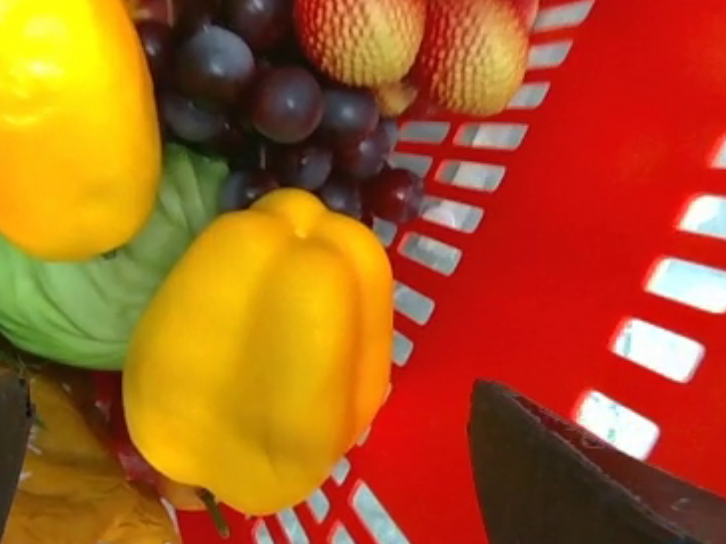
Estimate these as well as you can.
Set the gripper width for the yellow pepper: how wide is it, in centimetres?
~7.3 cm
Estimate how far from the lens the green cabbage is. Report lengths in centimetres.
~23.8 cm
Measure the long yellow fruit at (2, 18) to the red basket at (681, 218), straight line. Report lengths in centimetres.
~15.8 cm
